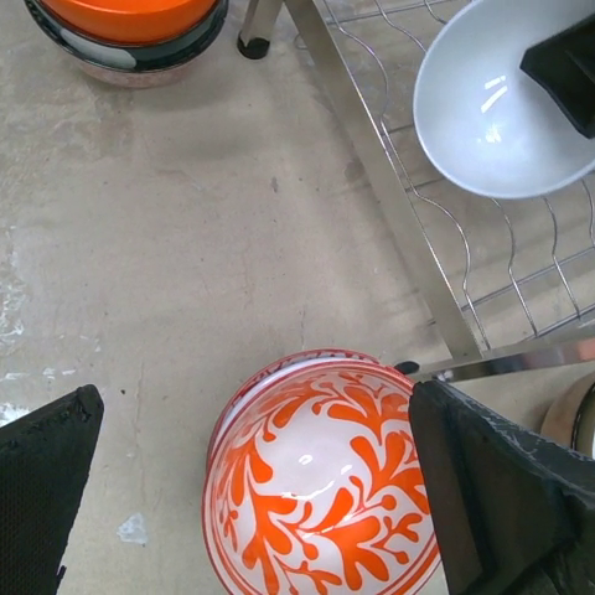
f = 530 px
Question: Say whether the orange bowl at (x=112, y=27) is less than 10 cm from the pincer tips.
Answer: no

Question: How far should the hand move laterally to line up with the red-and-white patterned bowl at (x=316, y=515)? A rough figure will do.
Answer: 2 cm right, roughly.

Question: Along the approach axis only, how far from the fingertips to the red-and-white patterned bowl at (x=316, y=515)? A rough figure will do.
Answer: It's 2 cm.

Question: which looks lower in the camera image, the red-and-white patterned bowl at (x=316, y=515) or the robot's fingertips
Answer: In the camera image, the red-and-white patterned bowl at (x=316, y=515) appears lower than the robot's fingertips.

